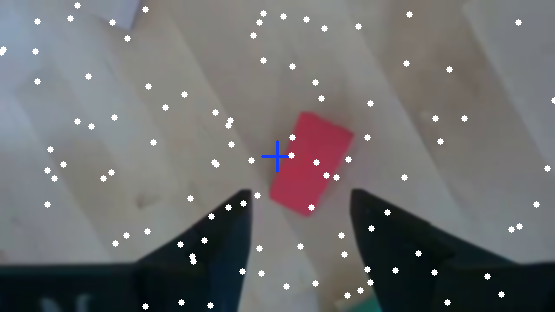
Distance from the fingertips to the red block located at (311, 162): 62 millimeters.
